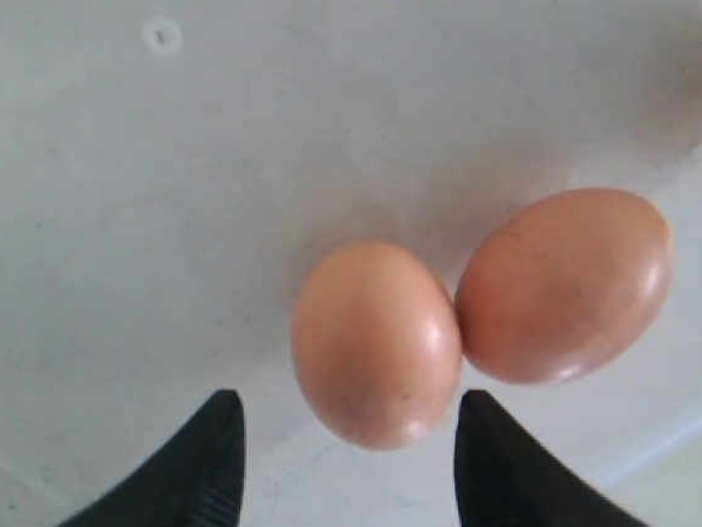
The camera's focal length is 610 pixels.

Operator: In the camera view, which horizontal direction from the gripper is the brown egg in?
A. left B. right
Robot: B
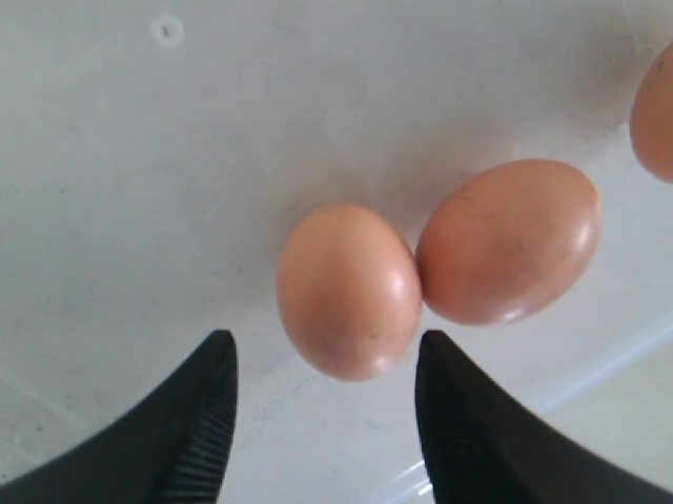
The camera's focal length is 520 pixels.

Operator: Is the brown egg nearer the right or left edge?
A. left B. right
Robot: B
